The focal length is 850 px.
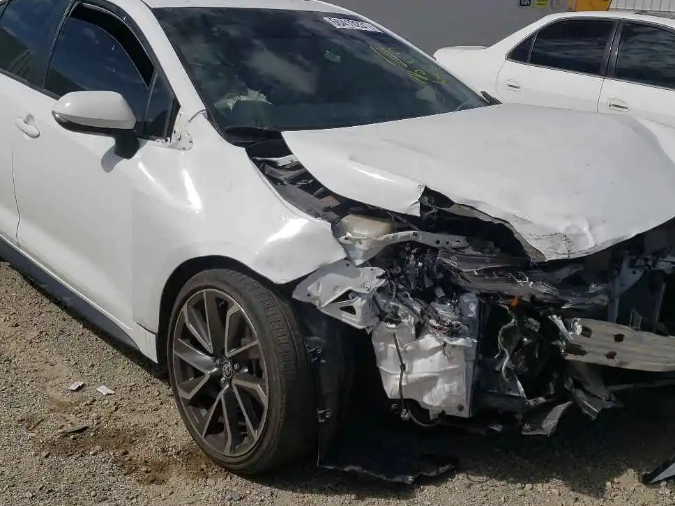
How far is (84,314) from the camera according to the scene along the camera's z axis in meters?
3.79

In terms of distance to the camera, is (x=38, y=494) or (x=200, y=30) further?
(x=200, y=30)

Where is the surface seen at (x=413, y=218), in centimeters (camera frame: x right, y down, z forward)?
(27, -12, 298)

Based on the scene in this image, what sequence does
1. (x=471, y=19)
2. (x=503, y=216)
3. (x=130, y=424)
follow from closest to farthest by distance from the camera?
(x=503, y=216)
(x=130, y=424)
(x=471, y=19)

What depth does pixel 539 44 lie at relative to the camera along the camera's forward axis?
24.0 feet

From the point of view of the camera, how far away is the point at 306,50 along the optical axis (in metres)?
3.82

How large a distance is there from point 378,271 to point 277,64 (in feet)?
4.17

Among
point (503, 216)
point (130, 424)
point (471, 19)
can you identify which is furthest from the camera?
point (471, 19)

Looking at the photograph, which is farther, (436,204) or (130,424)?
(130,424)

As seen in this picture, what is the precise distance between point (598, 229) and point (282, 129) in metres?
1.29

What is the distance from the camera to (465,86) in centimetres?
435

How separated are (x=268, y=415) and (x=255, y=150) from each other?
3.12 feet

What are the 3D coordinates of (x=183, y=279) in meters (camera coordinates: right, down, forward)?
(-0.56, 0.09, 3.20)

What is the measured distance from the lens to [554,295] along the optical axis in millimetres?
2800

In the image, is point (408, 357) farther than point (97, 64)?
No

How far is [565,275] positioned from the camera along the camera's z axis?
2.90 metres

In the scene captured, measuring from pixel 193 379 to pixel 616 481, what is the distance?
1602 mm

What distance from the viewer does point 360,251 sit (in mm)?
2822

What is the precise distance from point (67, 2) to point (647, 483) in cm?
336

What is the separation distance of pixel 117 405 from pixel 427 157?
5.45ft

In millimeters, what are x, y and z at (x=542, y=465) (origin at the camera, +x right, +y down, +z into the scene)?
(773, 796, 3224)

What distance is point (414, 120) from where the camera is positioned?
360cm

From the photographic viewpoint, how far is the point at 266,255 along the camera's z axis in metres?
2.83
